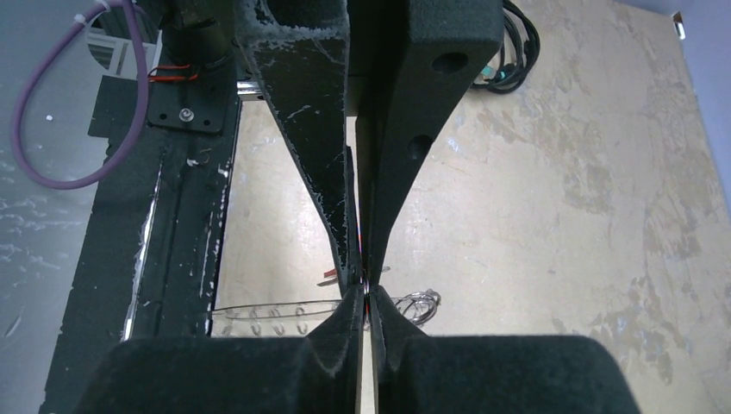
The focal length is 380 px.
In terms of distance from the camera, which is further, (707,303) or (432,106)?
(707,303)

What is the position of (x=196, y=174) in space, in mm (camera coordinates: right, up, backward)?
(-172, 37, -365)

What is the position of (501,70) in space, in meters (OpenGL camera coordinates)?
(0.164, 0.181, -0.476)

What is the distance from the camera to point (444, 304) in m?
0.397

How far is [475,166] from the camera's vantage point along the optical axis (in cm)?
45.9

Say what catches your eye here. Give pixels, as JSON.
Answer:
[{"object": "red-tagged key", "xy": [330, 273]}]

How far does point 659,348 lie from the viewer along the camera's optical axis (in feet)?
1.491

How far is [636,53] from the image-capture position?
2.006 ft

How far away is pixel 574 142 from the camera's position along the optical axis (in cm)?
51.5

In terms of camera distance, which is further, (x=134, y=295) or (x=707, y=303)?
(x=707, y=303)

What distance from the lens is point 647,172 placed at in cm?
53.8

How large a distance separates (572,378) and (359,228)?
0.375 ft

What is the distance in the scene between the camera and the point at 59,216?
320 millimetres

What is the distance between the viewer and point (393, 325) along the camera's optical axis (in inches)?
3.75

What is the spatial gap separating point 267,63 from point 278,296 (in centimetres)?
30.9

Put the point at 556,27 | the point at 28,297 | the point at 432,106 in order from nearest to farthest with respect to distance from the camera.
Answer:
the point at 432,106 < the point at 28,297 < the point at 556,27

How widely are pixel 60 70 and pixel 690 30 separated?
94.6 cm

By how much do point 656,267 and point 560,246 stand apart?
0.151 meters
